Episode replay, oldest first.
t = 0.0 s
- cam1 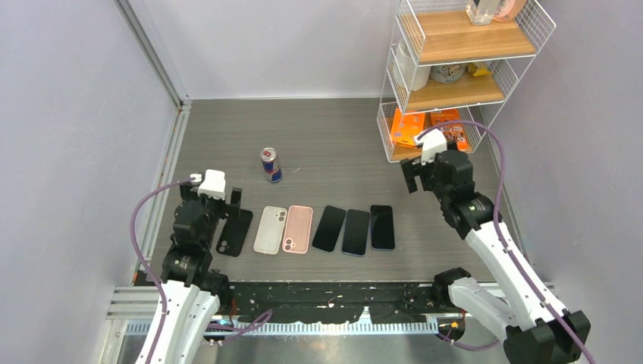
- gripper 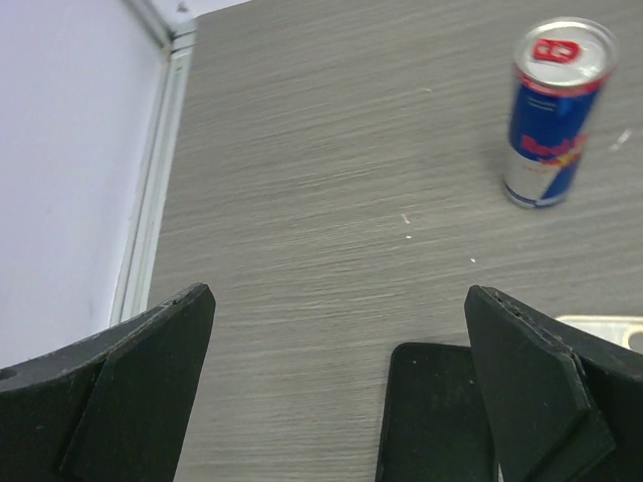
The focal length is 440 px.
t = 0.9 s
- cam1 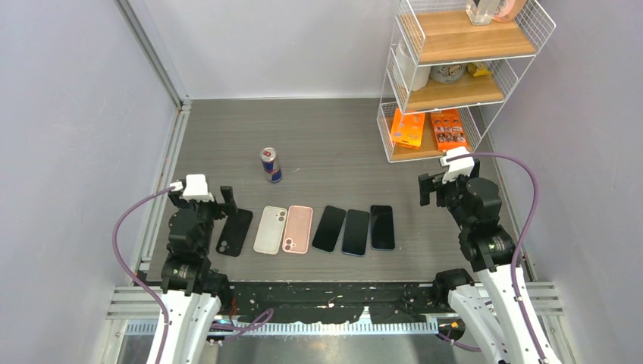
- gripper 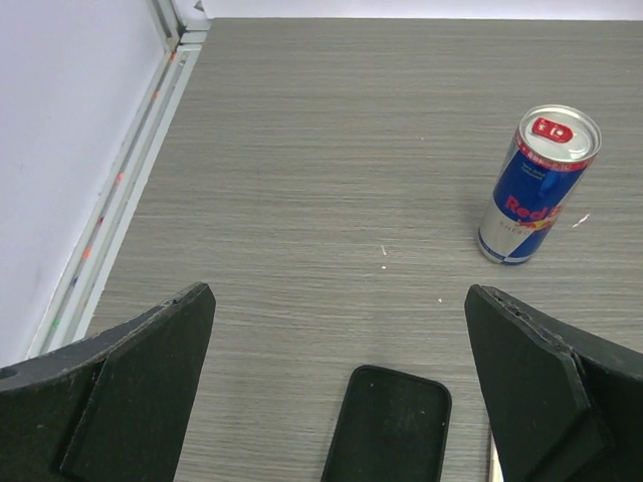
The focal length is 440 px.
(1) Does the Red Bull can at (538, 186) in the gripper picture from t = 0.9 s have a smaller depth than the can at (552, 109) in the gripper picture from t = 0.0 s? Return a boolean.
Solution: False
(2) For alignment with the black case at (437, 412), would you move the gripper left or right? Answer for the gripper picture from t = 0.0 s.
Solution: Right.
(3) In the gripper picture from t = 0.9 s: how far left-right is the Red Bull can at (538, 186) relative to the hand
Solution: 0.13 m right.
